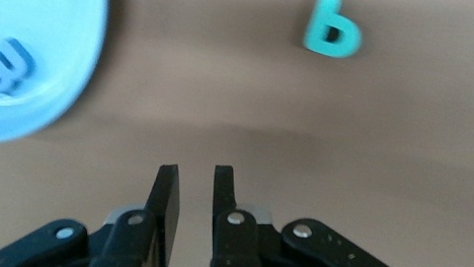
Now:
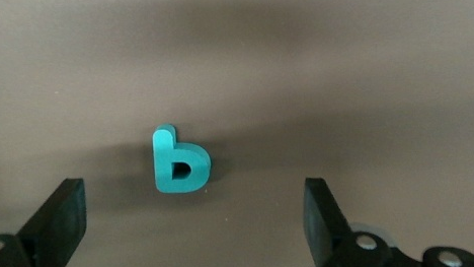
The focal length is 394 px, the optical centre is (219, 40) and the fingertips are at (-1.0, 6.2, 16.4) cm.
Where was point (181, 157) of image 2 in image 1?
[339, 24]
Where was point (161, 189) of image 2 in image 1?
[308, 45]
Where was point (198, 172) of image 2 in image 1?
[348, 42]
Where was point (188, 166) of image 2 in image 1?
[342, 34]
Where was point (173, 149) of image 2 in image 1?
[334, 14]
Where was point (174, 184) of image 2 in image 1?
[322, 45]
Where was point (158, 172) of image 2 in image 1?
[311, 29]
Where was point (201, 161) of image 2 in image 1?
[354, 34]
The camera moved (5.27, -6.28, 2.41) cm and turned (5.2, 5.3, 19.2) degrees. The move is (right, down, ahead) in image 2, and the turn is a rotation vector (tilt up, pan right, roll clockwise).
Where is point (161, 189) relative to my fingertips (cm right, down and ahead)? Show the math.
Same point in image 1: (308, 45)
Lens distortion: small
Without the rotation = (308, 45) rotated by (-5.2, -5.3, -19.2) degrees = (274, 57)
Parallax in y = 57 − 189 = -132 px
Pixels from centre = 57 − 40 = 17 px
Depth = (focal length × move down − pixels from centre × move ahead) ÷ parallax = (394 × (-6.28) − 17 × 2.41) ÷ (-132) = (-2474.32 − 40.97) ÷ (-132) = -2515.29 ÷ (-132) = 19.1 cm
Right of the camera = (x − centre x) × depth ÷ focal length = (161 − 219) × 19.1 ÷ 394 = -2.8 cm
Down from the camera = (y − centre y) × depth ÷ focal length = (189 − 40) × 19.1 ÷ 394 = 7.2 cm
From the fingertips = (right, down, depth) − fingertips = (-2.8, 7.2, 19.1) − (-1.0, 6.2, 16.4) = (-1.8, 1.0, 2.7) cm
Would the fingertips close on that exact spot? no
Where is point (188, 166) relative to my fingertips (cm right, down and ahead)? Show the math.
Same point in image 1: (342, 34)
Lens distortion: small
Without the rotation = (342, 34) rotated by (-5.2, -5.3, -19.2) degrees = (301, 36)
Parallax in y = 36 − 166 = -130 px
Pixels from centre = 36 − 40 = -4 px
Depth = (focal length × move down − pixels from centre × move ahead) ÷ parallax = (394 × (-6.28) − (-4) × 2.41) ÷ (-130) = (-2474.32 − (-9.64)) ÷ (-130) = -2464.68 ÷ (-130) = 19.0 cm
Right of the camera = (x − centre x) × depth ÷ focal length = (188 − 219) × 19.0 ÷ 394 = -1.5 cm
Down from the camera = (y − centre y) × depth ÷ focal length = (166 − 40) × 19.0 ÷ 394 = 6.1 cm
From the fingertips = (right, down, depth) − fingertips = (-1.5, 6.1, 19.0) − (-1.0, 6.2, 16.4) = (-0.5, -0.1, 2.6) cm
Would the fingertips close on that exact spot? no
